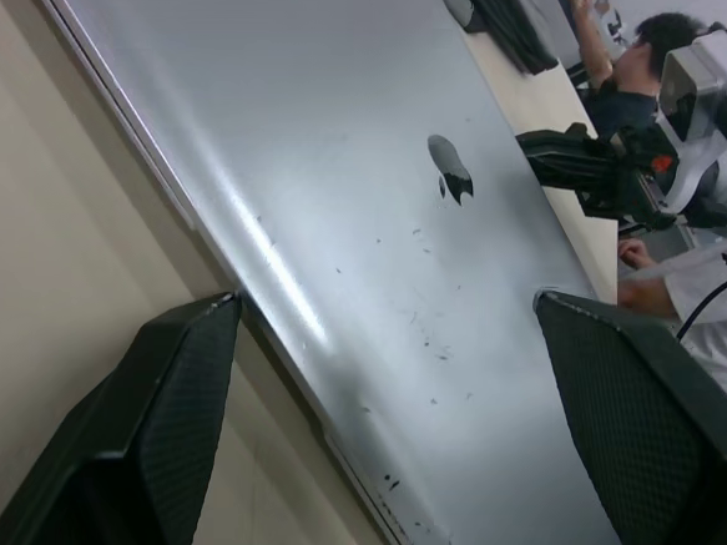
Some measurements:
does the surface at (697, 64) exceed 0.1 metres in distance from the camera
Yes.
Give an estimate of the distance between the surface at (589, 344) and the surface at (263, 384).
0.065 metres.
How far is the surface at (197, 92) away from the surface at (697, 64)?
0.250 metres.
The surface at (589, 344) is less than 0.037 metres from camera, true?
No.
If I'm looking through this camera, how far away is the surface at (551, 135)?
0.301 metres.
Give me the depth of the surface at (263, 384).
0.106 metres.
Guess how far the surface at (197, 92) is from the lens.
0.102 metres.
